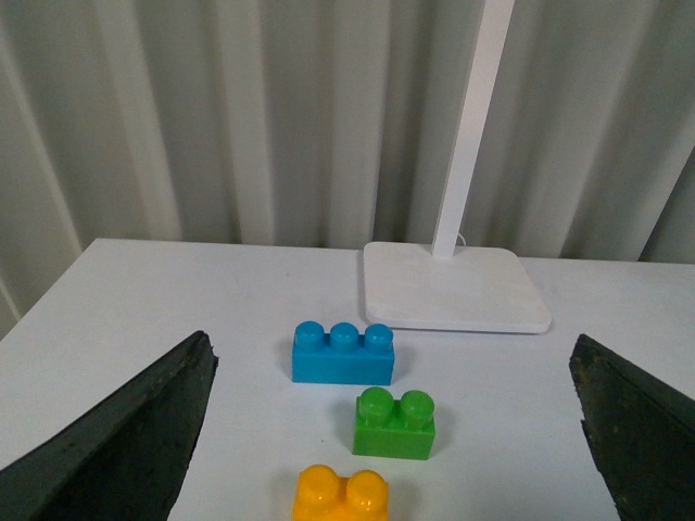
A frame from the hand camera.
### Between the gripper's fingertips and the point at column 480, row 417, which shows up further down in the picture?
the point at column 480, row 417

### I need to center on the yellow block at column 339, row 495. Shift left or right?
left

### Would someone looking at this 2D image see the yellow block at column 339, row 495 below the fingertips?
yes

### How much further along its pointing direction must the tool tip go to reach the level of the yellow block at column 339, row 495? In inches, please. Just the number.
3.6

